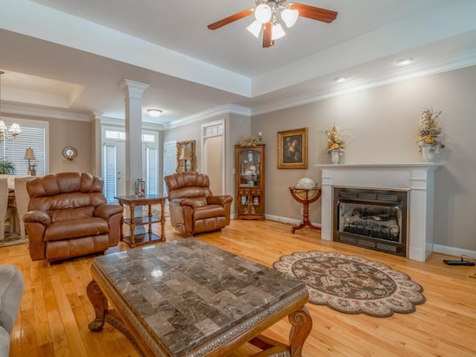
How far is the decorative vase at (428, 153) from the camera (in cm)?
340.0
